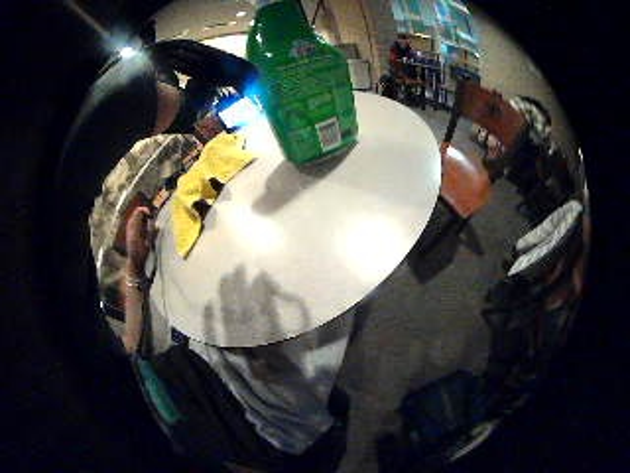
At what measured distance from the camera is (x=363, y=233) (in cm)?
12.6

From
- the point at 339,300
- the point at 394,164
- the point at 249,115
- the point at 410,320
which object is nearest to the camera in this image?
the point at 339,300

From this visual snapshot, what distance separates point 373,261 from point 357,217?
0.140 ft

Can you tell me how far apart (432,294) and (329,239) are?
0.842 meters

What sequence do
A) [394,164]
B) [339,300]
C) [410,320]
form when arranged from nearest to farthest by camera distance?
[339,300] < [394,164] < [410,320]

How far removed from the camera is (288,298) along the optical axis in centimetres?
11.7

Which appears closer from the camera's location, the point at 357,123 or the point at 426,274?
the point at 357,123

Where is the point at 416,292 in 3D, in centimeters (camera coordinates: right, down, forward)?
(50.8, 34.1, 65.4)

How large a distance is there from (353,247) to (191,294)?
196 millimetres

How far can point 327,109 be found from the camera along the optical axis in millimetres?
130

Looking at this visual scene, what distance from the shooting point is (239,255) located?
147 mm

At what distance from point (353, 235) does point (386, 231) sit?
2.9 cm

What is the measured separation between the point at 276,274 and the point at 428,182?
182mm

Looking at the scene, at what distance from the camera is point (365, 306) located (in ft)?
2.282

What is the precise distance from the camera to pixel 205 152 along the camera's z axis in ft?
0.742

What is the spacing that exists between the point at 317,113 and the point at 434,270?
91.4 cm

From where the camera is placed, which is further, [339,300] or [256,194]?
[256,194]

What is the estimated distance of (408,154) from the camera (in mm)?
161

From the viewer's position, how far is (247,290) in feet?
0.416

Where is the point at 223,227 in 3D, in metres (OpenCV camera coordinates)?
(-0.126, 0.000, 0.173)

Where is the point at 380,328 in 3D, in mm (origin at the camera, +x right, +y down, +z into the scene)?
(307, 504, 622)

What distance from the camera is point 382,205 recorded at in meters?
0.134

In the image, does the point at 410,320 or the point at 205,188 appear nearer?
the point at 205,188
